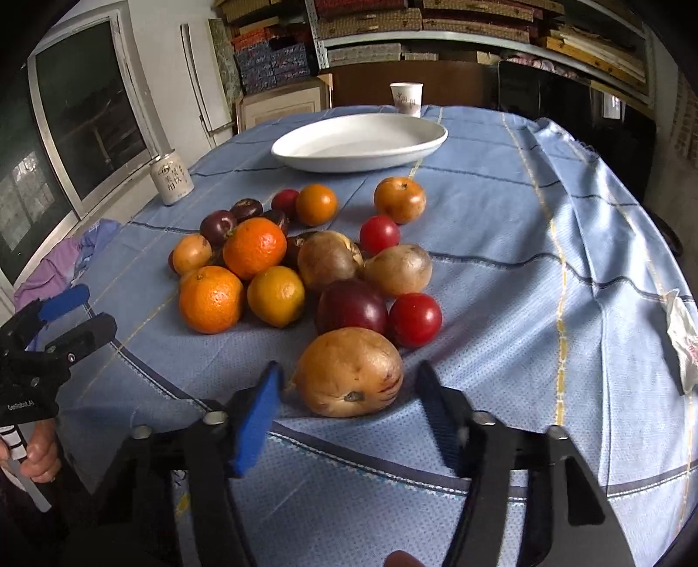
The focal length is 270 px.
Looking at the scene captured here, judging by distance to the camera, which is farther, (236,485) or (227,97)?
(227,97)

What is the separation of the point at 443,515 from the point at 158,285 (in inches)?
11.83

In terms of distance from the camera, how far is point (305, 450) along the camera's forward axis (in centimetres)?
10.8

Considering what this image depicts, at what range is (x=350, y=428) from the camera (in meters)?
0.117

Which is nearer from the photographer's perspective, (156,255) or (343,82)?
(156,255)

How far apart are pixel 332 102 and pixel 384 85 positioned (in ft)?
0.978

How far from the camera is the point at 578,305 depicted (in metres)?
0.144

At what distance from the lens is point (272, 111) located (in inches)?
49.37

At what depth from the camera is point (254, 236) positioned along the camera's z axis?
0.166 meters

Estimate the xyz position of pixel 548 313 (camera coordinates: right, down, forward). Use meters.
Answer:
(0.130, 0.011, 0.142)

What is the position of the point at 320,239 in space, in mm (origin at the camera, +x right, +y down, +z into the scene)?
(-19, -36, 163)

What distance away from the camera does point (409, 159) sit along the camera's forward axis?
0.282m

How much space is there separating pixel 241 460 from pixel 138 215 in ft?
1.805

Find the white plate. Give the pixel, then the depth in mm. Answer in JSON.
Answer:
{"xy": [357, 139], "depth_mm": 403}

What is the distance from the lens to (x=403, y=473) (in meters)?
0.099

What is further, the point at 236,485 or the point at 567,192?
the point at 567,192

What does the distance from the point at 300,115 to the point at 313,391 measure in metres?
0.826

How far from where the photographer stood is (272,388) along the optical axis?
0.342 feet
